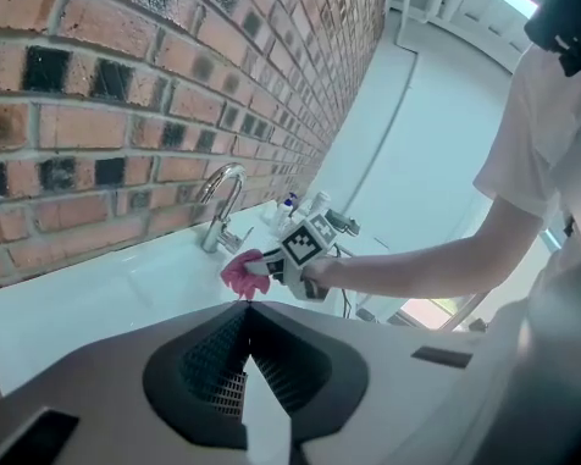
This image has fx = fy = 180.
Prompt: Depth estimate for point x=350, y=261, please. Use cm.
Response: 34.7 cm

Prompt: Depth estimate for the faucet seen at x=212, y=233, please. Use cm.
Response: 44.1 cm

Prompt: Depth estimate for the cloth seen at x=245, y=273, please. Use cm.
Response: 40.6 cm

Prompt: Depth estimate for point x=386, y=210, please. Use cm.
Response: 156.9 cm

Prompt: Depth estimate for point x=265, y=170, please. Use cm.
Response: 64.5 cm

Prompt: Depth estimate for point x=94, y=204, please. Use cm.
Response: 17.2 cm

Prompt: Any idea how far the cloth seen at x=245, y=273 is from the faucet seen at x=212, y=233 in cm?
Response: 13.7 cm

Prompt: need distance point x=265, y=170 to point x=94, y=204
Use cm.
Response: 54.7 cm

